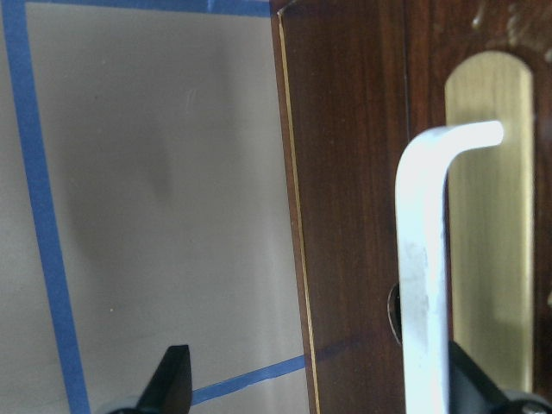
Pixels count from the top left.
To widen the gripper's gap from the drawer at pixel (345, 216), is a move to the left or to the right needed? left
Which sideways move, left or right, gets the gripper away from the brass plate at pixel (488, 216)? left
to bring the drawer at pixel (345, 216) to the brass plate at pixel (488, 216), closer to camera or farther from camera? closer
